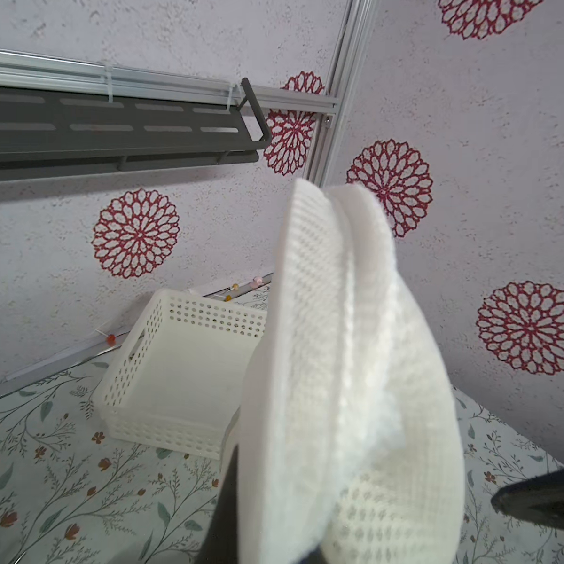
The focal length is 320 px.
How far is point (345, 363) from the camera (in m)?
0.060
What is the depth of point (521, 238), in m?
0.559
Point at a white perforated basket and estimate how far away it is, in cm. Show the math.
Location: (166, 398)
Endpoints: (151, 445), (201, 297)
Size in the image = sqrt((201 - 151)^2 + (445 - 297)^2) = 156 px
Physical size: about 26.6 cm
Depth = focal length * physical size / size in the image = 320 * 26.6 / 156 = 54.6 cm
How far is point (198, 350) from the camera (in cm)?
59.7
